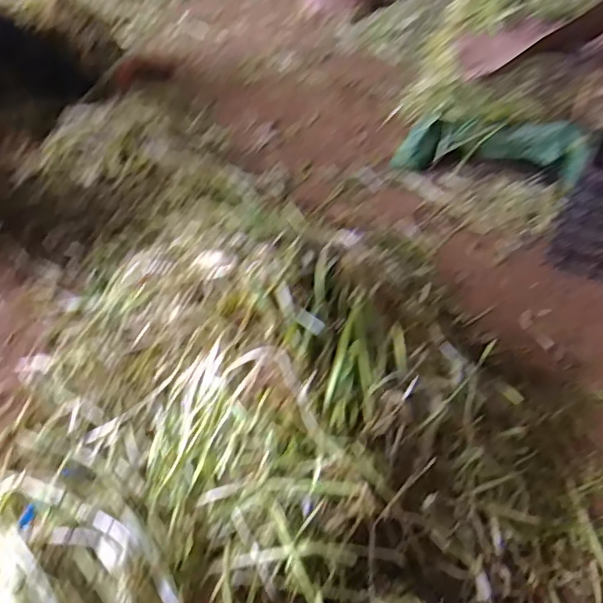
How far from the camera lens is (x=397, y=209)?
64.65 inches

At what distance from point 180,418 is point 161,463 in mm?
83

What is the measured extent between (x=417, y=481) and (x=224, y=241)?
53.3 centimetres

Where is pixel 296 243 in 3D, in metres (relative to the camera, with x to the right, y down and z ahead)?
(-0.011, -0.098, 0.970)

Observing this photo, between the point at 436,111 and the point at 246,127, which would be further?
the point at 246,127

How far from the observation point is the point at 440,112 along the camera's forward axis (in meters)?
1.79

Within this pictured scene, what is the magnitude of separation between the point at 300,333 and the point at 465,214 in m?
1.02

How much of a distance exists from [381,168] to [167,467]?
130.5 cm

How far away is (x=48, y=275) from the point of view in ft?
4.34

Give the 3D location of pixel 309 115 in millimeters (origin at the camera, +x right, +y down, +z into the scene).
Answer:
(26, -741, 2318)

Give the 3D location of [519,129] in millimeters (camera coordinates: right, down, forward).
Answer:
(653, -511, 1759)

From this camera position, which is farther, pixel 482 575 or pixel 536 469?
pixel 536 469

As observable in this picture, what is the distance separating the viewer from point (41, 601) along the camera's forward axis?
0.58 m

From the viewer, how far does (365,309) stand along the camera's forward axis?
949mm

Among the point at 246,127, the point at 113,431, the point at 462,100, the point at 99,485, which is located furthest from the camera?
the point at 246,127

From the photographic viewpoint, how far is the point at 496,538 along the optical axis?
2.720 ft

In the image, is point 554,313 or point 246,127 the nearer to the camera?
point 554,313

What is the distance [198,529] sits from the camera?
2.512ft

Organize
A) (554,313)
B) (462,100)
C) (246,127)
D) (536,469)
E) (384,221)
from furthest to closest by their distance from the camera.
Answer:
(246,127), (462,100), (384,221), (554,313), (536,469)

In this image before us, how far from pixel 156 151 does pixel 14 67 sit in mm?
849

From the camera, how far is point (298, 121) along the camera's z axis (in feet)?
7.56

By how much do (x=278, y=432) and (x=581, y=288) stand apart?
3.243ft

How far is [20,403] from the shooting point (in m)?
1.01
